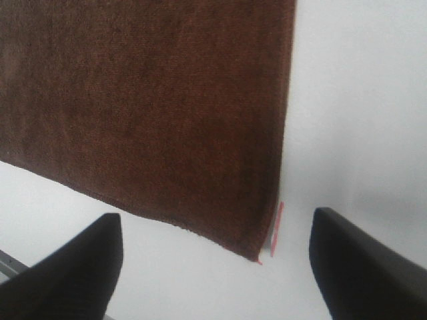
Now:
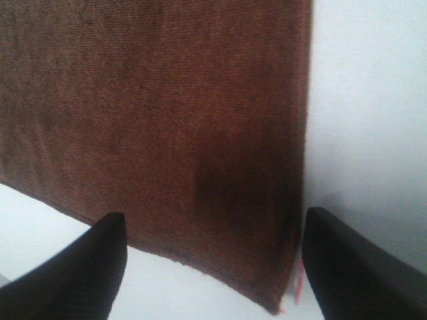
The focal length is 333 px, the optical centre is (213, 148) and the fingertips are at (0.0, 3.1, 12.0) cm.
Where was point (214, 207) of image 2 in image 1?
[211, 180]
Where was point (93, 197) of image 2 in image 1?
[106, 176]
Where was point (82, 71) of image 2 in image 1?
[108, 69]
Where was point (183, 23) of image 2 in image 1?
[196, 34]
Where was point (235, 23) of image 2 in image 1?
[236, 35]
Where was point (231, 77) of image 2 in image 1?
[231, 76]
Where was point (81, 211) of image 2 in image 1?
[93, 189]
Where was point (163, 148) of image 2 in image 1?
[172, 132]
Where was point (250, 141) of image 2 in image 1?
[242, 126]
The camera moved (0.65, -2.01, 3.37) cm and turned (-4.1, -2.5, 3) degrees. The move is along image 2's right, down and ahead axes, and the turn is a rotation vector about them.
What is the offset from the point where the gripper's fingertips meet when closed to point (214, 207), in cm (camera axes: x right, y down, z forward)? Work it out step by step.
Match in image 1: (211, 180)
Lens distortion: small
Without the rotation = (211, 180) rotated by (4.1, 2.5, -3) degrees = (227, 156)
Disparity in y = 156 - 207 = -51 px
Pixels from centre = 156 - 148 = 8 px
Depth = (focal length * move down - pixels from centre * move ahead) / disparity = (333 * (-2.01) - 8 * 3.37) / (-51) = (-669.33 - 26.96) / (-51) = -696.29 / (-51) = 13.7 cm
Right of the camera = (x - centre x) * depth / focal length = (214 - 213) * 13.7 / 333 = 0.0 cm
Down from the camera = (y - centre y) * depth / focal length = (207 - 148) * 13.7 / 333 = 2.4 cm
Offset = (right, down, depth) - fingertips = (0.0, 2.4, 13.7) - (0.0, 3.1, 12.0) = (0.0, -0.7, 1.7) cm
Between the fingers? no
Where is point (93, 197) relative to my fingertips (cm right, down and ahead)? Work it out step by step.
Match in image 1: (106, 176)
Lens distortion: small
Without the rotation = (106, 176) rotated by (4.1, 2.5, -3) degrees = (123, 157)
Disparity in y = 157 - 197 = -40 px
Pixels from centre = 157 - 148 = 9 px
Depth = (focal length * move down - pixels from centre * move ahead) / disparity = (333 * (-2.01) - 9 * 3.37) / (-40) = (-669.33 - 30.33) / (-40) = -699.66 / (-40) = 17.5 cm
Right of the camera = (x - centre x) * depth / focal length = (93 - 213) * 17.5 / 333 = -6.3 cm
Down from the camera = (y - centre y) * depth / focal length = (197 - 148) * 17.5 / 333 = 2.6 cm
Offset = (right, down, depth) - fingertips = (-6.3, 2.6, 17.5) - (0.0, 3.1, 12.0) = (-6.3, -0.5, 5.5) cm
Between the fingers? no
